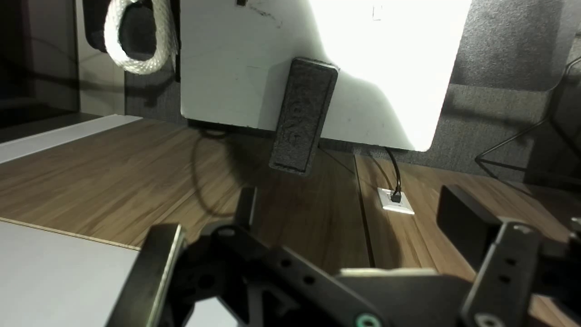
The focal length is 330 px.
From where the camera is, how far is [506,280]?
0.085 metres

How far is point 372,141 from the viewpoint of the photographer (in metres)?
0.391

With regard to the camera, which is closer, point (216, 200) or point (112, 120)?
point (216, 200)

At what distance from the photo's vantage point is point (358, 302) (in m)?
0.074

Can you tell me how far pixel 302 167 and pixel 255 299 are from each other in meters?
0.301

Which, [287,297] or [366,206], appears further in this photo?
[366,206]

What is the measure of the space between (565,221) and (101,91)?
1.748m

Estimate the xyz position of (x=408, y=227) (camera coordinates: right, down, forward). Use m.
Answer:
(0.293, 0.157, 0.824)

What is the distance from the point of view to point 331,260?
641 millimetres

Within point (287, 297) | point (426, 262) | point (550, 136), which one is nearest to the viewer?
point (287, 297)

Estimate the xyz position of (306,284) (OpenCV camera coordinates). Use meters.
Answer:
(0.004, 0.030, 0.083)

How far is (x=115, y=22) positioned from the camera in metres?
0.429

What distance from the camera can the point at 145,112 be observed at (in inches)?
55.60

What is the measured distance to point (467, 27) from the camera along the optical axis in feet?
1.275

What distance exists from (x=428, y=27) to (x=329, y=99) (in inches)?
4.78

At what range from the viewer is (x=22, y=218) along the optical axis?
0.615m

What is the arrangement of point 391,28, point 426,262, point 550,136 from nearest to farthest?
point 391,28, point 426,262, point 550,136

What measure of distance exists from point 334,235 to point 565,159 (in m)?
1.177

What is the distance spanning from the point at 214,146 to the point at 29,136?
55.1 centimetres

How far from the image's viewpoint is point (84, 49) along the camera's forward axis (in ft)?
4.438

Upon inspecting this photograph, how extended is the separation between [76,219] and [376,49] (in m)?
0.618

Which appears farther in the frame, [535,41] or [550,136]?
[550,136]

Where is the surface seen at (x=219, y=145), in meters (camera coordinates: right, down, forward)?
(-0.257, -0.067, 1.210)
